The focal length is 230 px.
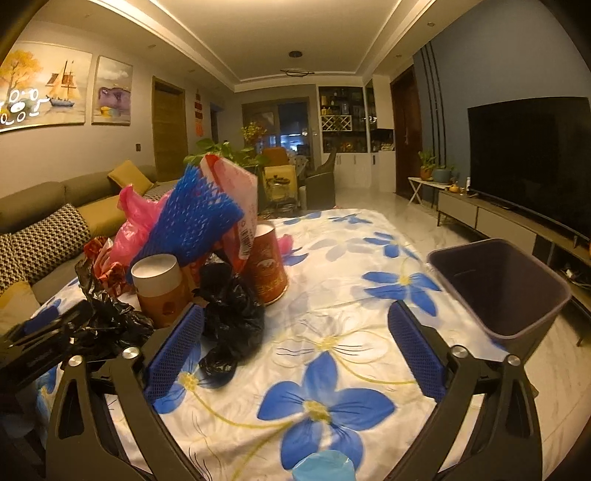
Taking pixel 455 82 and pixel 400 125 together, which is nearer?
pixel 455 82

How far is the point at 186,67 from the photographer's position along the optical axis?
2.379 m

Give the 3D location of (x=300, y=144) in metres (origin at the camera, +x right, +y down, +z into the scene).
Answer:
(0.143, -2.124, 4.537)

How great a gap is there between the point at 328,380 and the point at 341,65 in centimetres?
478.4

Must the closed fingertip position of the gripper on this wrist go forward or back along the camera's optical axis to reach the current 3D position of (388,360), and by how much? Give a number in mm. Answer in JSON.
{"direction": "forward", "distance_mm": 23}

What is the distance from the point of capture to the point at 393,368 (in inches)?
5.61

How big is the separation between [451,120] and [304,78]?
128.89 inches

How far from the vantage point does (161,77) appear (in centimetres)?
211.3

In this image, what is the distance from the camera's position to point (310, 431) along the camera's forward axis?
0.109 m

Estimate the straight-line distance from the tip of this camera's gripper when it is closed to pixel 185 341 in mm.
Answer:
66

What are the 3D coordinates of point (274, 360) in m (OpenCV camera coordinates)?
(-0.016, 0.094, 0.166)

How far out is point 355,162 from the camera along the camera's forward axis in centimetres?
446.8

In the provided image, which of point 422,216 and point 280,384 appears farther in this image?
point 422,216

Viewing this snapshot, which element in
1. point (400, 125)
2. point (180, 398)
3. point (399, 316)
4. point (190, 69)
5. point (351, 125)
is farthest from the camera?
point (351, 125)

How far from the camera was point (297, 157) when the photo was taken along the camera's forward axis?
339.9cm

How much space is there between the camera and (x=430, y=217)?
2376 mm

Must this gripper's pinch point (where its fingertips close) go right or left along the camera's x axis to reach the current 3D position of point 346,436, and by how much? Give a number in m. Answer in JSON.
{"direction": "right", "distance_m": 0.032}

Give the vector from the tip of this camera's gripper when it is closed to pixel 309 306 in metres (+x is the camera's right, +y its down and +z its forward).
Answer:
(0.015, 0.026, 0.096)

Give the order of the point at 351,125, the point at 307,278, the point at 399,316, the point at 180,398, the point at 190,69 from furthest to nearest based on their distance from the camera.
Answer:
the point at 351,125
the point at 190,69
the point at 307,278
the point at 180,398
the point at 399,316

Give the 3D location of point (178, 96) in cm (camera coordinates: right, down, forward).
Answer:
(-179.1, -228.4, 264.5)

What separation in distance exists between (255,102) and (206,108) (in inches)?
46.31

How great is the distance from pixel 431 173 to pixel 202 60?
3620mm

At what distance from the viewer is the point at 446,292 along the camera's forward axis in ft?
0.769

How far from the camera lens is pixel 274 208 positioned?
1.041m

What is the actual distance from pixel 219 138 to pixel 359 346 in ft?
17.388

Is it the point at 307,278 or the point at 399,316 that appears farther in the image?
the point at 307,278

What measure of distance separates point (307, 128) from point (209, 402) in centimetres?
500.2
